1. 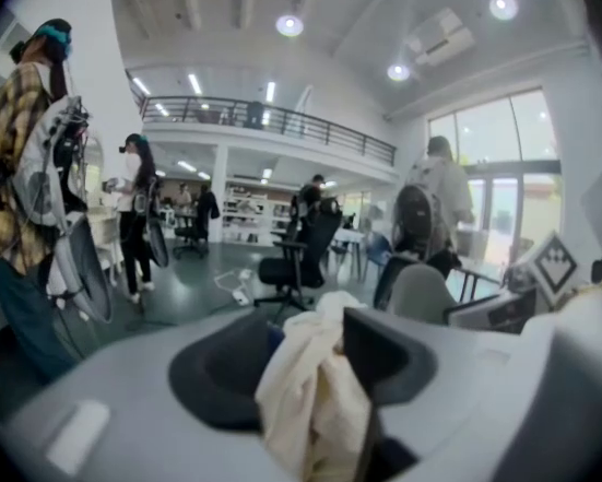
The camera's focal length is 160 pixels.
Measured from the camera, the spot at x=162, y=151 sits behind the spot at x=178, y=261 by 4.1 feet.
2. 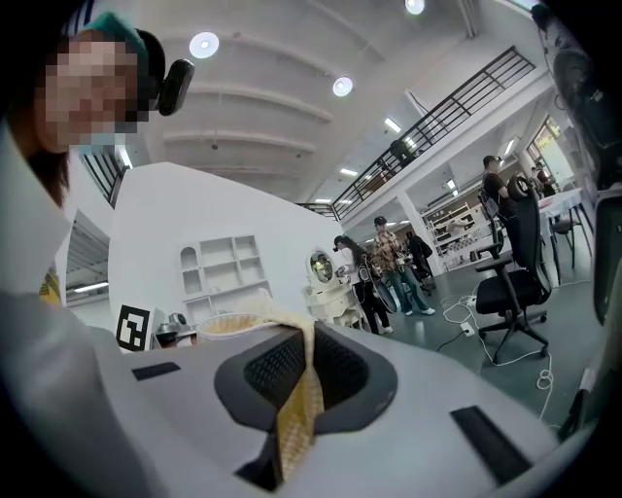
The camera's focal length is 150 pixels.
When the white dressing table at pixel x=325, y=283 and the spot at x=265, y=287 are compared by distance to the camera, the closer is the spot at x=265, y=287.
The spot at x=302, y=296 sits 6.7 feet from the camera.
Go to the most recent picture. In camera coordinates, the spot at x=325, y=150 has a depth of 16.7 feet.
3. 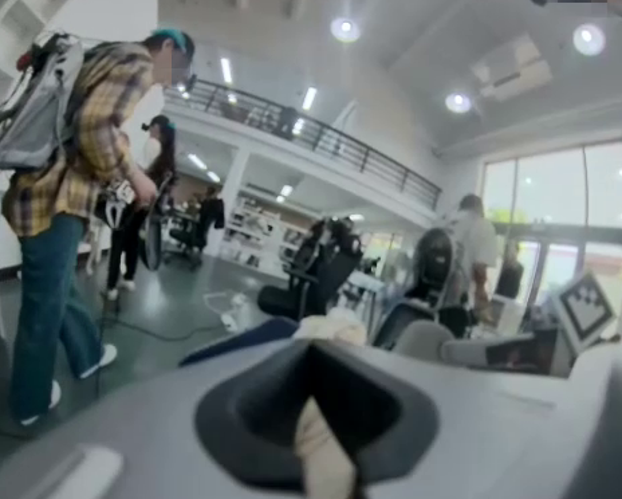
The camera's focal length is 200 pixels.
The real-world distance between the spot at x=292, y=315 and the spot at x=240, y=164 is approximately 10.9 feet.
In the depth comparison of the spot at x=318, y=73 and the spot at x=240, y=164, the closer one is the spot at x=240, y=164.
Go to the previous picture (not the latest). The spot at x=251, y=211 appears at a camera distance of 6.9 feet.
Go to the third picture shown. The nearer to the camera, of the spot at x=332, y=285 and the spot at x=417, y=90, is the spot at x=332, y=285.
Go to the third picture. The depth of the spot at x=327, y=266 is 5.3 feet.
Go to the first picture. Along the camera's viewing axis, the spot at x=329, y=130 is 13.0 feet out.
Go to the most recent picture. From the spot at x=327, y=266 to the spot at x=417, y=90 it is 18.3 feet.
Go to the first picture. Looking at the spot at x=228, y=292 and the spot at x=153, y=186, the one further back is the spot at x=228, y=292.
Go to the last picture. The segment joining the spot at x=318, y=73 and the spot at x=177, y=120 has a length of 12.2 feet.
